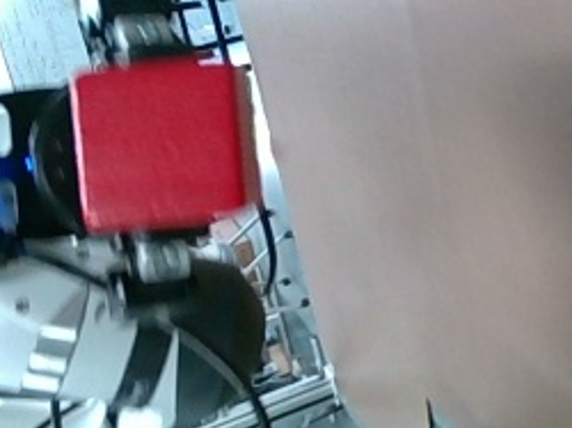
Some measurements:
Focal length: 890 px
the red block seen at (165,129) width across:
54 millimeters
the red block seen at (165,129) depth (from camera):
277 millimeters
